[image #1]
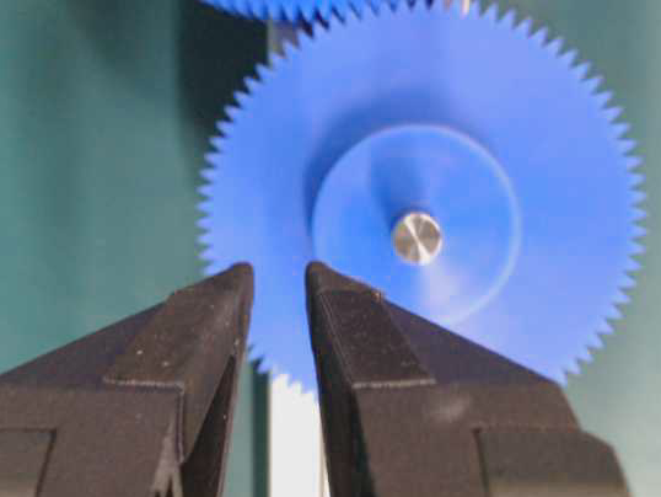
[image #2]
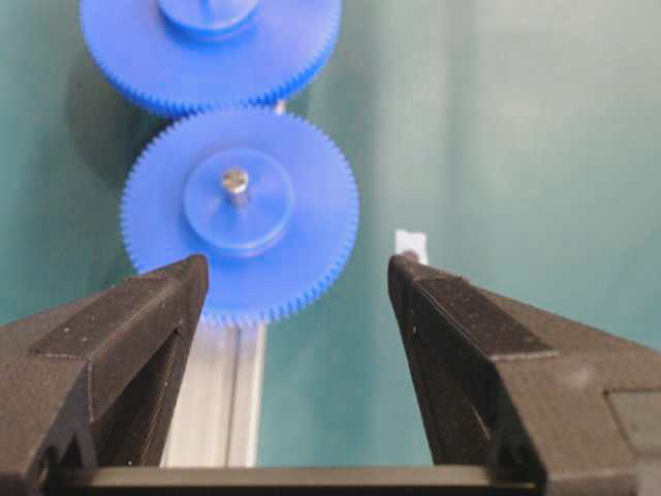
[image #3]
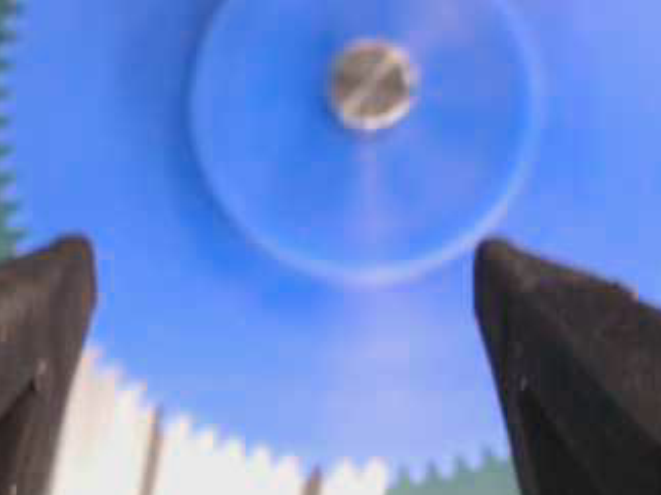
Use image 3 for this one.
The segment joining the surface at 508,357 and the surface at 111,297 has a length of 8 cm.
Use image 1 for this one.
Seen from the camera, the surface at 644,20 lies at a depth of 25 cm.
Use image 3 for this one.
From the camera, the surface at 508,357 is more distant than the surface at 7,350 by 2 cm.
